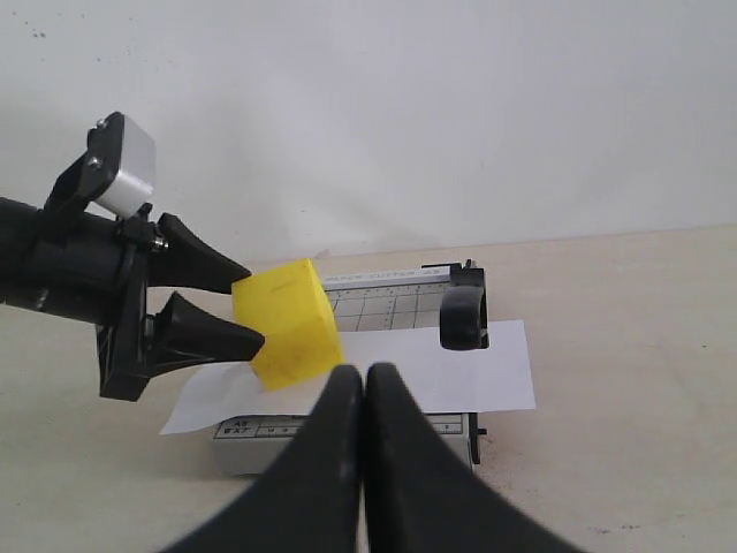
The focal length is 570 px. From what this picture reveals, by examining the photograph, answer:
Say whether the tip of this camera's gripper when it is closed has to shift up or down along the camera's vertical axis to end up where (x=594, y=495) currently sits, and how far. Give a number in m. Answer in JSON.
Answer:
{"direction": "down", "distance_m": 0.115}

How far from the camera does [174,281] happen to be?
1.252 feet

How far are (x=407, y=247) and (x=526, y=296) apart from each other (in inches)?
7.31

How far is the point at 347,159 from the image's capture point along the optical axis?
667 millimetres

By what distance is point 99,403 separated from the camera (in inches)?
20.69

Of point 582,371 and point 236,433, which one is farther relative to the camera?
point 582,371

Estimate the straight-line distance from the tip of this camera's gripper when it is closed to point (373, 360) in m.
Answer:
0.327

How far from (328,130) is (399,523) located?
617mm

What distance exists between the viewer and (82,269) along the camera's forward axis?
1.001 ft

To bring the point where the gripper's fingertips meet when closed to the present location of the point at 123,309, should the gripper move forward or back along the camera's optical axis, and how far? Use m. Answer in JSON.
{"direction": "forward", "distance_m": 0.184}

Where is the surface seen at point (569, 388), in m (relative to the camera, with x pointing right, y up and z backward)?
(0.154, -0.103, -0.433)

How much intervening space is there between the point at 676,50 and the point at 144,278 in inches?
20.79

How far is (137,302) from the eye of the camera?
12.18 inches

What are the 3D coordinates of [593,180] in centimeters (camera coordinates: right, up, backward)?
(24.8, 8.0, -62.5)

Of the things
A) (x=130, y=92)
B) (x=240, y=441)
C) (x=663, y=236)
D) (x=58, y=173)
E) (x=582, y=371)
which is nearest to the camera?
(x=240, y=441)

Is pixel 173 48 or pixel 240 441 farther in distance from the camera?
pixel 173 48

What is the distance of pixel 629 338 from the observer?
0.477m

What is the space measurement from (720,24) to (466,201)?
293 millimetres

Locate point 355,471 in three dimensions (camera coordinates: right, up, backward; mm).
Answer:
(-2, -31, -81)

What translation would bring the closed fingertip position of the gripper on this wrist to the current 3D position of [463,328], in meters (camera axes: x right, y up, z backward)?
(0.042, 0.000, -0.121)

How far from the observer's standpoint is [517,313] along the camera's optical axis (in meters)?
0.538

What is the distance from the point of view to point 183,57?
64.9cm

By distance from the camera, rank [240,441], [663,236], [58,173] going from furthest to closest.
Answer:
[58,173], [663,236], [240,441]

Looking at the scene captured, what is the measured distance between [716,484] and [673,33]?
0.414 m

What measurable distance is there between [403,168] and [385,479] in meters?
0.597

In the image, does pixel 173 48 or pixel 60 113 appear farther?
pixel 60 113

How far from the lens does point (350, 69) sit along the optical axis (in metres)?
0.620
